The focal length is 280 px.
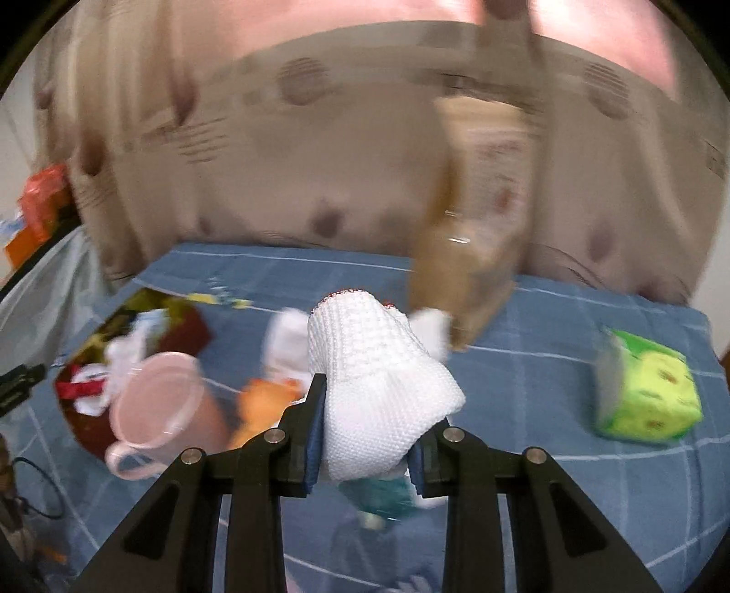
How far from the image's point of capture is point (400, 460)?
8.2cm

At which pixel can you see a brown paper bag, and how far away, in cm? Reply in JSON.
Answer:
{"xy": [470, 274], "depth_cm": 22.6}

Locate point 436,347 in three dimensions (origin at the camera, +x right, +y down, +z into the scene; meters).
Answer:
(0.065, 0.034, 0.244)

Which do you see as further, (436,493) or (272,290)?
(272,290)

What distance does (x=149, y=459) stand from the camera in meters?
0.194

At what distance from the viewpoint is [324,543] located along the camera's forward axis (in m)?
0.151

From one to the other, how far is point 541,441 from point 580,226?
12.24 inches

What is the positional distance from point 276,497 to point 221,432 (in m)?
0.190

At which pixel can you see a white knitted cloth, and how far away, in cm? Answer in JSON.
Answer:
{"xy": [379, 379], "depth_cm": 10.0}

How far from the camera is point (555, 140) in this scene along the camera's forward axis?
247 mm

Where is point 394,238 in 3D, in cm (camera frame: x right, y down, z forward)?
(4.9, -11.2, 43.2)

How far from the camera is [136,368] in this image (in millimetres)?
191

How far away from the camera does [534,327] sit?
299mm

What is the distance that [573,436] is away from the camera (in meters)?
0.188

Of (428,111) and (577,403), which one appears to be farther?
(428,111)

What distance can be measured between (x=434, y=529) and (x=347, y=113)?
0.463m

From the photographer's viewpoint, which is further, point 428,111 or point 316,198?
point 316,198

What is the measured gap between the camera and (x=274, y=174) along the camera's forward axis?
411mm

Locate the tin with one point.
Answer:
[91, 434]

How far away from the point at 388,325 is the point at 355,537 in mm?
164

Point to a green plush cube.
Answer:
(648, 392)
